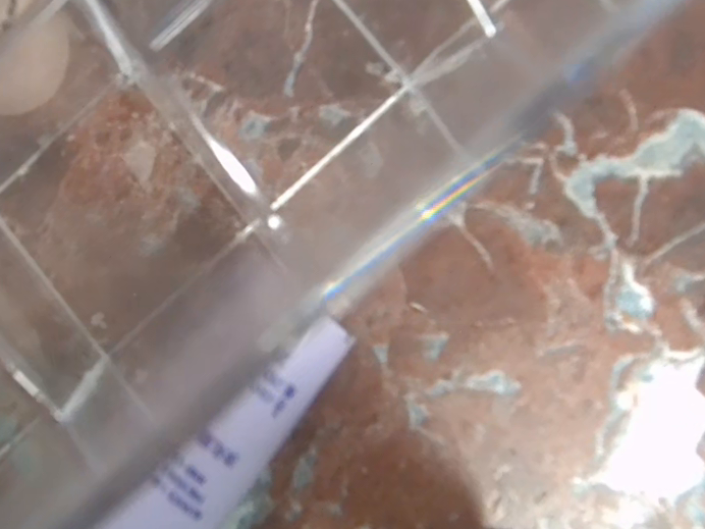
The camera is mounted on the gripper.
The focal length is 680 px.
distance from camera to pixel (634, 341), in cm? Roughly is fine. 11 cm
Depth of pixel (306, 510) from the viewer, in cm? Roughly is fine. 10 cm
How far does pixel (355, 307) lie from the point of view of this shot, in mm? 104 mm
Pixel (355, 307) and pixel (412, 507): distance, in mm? 28 mm
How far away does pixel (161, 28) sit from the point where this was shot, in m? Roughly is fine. 0.09 m
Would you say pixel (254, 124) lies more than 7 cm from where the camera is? Yes
